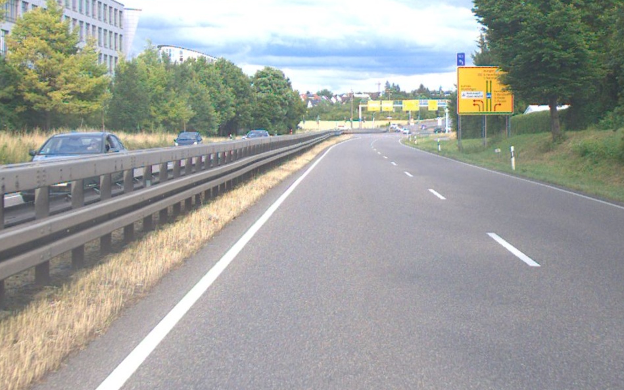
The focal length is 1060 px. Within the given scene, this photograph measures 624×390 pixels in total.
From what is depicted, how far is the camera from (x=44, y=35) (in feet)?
259

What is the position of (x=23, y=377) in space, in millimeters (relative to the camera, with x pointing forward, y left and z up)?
(6390, 1687, -1015)

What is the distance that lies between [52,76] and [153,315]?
74.3 meters

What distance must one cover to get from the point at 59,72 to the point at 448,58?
2873cm

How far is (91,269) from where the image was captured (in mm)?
10857

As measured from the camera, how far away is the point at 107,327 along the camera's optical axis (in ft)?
27.1

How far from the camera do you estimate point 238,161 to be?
85.8 feet

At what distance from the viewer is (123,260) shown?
11.6m

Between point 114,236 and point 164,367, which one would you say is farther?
point 114,236

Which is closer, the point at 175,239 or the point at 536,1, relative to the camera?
the point at 175,239

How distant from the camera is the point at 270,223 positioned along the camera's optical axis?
1720 cm

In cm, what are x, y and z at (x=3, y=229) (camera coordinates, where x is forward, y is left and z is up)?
(880, 250, -26)

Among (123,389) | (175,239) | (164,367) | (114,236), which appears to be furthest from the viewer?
(175,239)

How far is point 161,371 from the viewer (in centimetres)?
683

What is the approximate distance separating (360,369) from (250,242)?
777 centimetres

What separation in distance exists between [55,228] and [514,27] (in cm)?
4663

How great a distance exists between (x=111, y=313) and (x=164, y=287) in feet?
6.20

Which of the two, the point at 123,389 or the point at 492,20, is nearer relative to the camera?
the point at 123,389

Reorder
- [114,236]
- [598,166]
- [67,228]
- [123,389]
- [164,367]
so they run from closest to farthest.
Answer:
1. [123,389]
2. [164,367]
3. [67,228]
4. [114,236]
5. [598,166]

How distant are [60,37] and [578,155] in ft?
149

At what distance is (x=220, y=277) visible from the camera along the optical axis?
36.4 feet

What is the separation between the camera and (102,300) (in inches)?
361

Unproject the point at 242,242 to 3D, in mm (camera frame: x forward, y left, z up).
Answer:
(14409, 922, -603)
